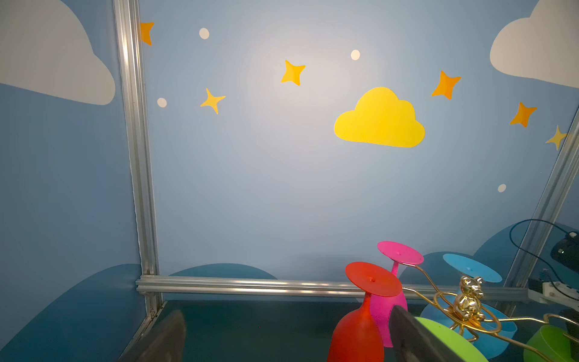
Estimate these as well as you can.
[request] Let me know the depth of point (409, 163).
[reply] 0.573 m
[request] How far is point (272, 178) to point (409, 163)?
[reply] 0.390 m
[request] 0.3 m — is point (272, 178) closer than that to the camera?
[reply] no
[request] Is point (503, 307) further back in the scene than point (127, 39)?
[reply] yes
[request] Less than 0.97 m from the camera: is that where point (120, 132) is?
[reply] yes
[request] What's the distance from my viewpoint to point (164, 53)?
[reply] 0.450 m
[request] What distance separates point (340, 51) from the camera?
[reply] 0.478 m
